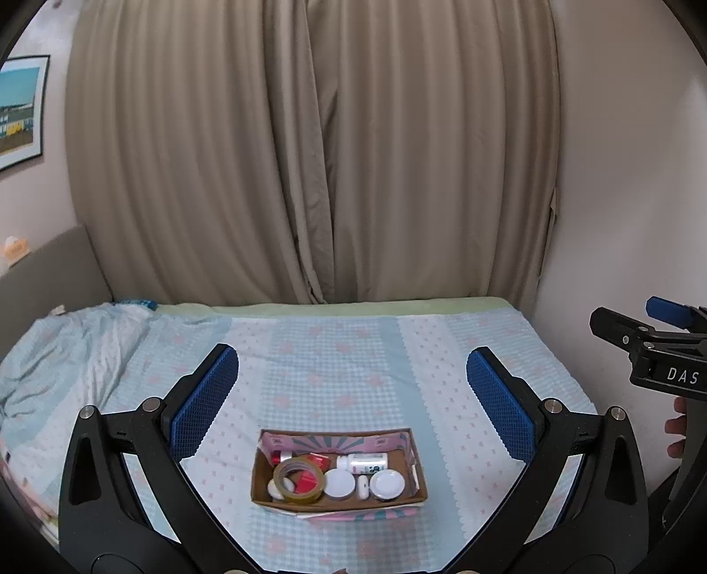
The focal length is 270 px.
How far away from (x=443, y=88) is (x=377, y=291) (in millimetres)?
776

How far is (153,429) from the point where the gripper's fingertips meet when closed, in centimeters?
9.7

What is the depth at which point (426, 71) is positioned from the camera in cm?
68.0

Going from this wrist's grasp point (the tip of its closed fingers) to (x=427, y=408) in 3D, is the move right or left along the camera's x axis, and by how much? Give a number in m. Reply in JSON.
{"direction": "right", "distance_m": 0.197}

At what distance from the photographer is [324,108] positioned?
75.7 centimetres

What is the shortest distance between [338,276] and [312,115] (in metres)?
0.578

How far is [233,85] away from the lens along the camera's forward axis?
68.7 cm

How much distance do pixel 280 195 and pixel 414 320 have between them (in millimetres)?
652

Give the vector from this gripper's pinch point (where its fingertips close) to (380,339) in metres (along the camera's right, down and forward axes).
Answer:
(0.090, 0.179, 0.776)

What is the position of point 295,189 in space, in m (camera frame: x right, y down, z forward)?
(-0.192, -0.284, 0.848)

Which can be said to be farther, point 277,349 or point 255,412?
point 277,349

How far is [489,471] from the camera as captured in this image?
443mm

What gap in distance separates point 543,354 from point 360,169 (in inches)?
34.71

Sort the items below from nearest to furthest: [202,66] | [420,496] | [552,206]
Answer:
[420,496]
[202,66]
[552,206]

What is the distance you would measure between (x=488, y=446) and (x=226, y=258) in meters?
1.027

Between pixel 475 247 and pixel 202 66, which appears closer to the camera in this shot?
pixel 202 66

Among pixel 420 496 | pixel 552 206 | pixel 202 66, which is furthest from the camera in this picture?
pixel 552 206

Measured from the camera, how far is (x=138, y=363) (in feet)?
2.345

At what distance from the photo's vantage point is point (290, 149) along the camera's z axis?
789 mm

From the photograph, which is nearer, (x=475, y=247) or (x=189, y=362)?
(x=189, y=362)

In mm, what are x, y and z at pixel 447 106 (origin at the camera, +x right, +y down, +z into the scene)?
(304, -556, 730)

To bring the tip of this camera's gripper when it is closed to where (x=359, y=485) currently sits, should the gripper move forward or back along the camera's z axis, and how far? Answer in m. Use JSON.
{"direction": "forward", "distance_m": 0.313}

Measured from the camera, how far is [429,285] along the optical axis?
103.0 cm

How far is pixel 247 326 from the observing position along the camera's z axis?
3.126 feet

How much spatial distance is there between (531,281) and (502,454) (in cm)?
80.7

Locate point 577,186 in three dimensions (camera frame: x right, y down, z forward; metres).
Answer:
(0.859, -0.343, 0.744)

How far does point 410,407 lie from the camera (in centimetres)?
66.5
